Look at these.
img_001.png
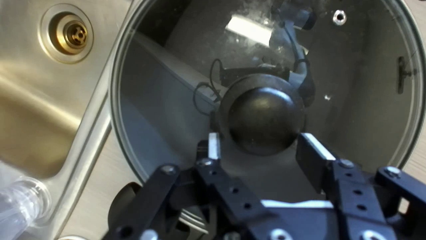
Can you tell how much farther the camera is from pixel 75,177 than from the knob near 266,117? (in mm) 199
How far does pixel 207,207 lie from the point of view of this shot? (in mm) 117
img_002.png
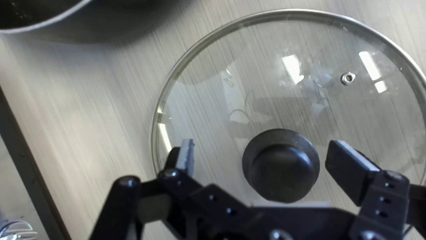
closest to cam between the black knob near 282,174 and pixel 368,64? black knob near 282,174
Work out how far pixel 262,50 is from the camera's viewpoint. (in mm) 216
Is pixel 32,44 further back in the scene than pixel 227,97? yes
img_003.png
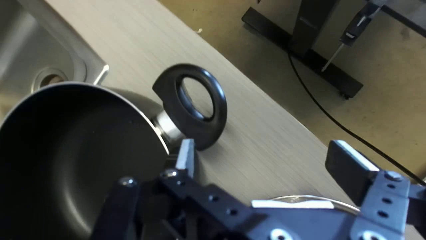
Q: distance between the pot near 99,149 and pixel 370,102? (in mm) 1286
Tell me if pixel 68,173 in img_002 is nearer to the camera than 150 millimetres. no
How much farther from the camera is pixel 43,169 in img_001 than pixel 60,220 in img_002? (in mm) 78
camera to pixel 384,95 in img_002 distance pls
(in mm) 200
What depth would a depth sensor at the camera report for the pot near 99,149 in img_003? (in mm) 351
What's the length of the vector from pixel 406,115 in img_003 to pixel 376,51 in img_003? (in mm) 340
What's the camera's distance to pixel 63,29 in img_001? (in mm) 498
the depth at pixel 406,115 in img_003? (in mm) 1183
